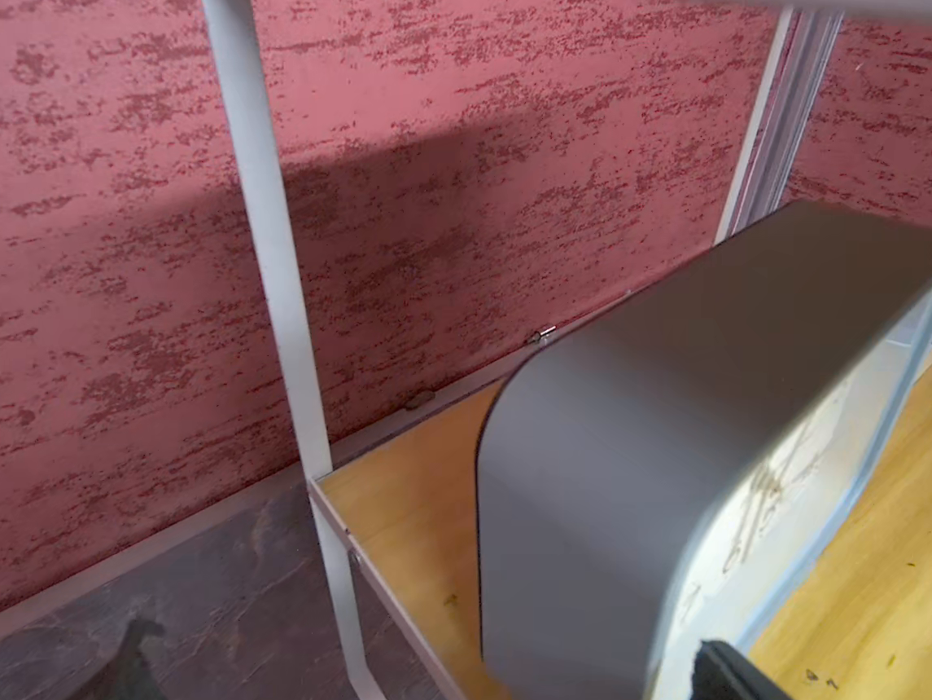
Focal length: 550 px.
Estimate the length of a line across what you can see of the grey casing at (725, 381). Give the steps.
Physical size ≈ 14.9 cm
Opposite edges: (505, 684), (850, 211)
Size in pixels = √((850 − 505)² + (684 − 211)²) = 585 px
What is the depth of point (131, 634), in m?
0.338
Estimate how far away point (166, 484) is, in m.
0.407
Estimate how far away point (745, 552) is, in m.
0.164
